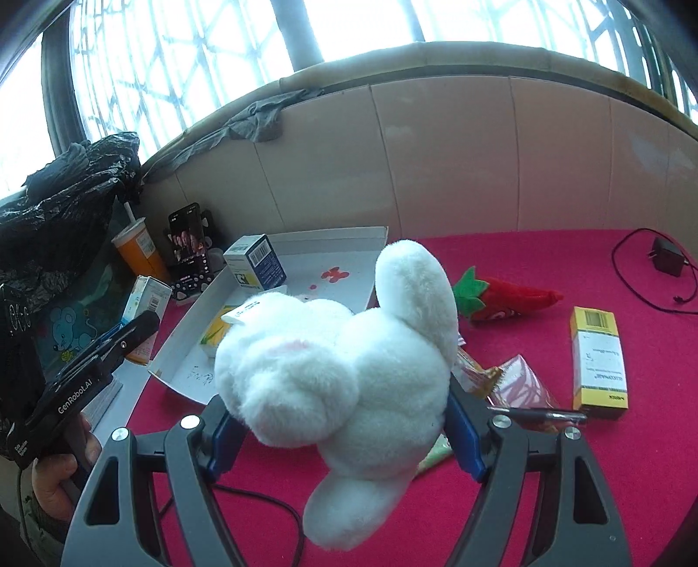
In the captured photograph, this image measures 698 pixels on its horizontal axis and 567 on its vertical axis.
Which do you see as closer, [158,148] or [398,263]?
[398,263]

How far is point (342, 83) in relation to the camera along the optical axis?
30.5cm

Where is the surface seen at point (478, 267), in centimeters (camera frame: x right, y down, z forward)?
(17.8, -3.9, 32.9)

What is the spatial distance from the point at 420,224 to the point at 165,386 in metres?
0.450

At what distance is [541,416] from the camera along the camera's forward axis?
0.459 feet

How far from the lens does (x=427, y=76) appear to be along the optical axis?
270 mm

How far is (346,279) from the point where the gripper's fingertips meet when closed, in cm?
25.0

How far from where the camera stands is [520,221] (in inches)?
13.93

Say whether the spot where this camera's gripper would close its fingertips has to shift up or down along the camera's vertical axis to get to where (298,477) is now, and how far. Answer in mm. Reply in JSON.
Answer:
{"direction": "down", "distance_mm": 116}

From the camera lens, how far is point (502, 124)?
26.8 cm

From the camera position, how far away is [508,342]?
0.760 feet

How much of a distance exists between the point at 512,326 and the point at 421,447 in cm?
22.6

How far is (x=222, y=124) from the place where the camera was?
357mm

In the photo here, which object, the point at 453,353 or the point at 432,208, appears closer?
the point at 453,353

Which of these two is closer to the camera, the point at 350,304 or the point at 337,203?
the point at 350,304

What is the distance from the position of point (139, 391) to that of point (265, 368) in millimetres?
384

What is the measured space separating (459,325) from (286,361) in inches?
9.61

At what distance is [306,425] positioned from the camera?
63mm

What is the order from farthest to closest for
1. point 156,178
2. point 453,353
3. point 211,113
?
point 156,178 > point 211,113 > point 453,353

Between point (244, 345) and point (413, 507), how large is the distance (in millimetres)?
178

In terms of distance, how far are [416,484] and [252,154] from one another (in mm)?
474

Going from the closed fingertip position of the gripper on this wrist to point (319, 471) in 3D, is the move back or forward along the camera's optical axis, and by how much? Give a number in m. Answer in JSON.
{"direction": "forward", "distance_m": 0.058}

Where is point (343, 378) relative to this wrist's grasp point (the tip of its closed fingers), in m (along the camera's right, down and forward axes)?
(-0.002, -0.014, -0.059)

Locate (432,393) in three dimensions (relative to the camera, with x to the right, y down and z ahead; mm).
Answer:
(29, 32, 82)

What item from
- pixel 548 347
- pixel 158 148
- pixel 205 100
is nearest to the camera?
pixel 548 347

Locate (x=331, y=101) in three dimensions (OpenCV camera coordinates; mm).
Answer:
(-20, -270, 303)

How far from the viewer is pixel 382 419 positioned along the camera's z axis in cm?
7.5
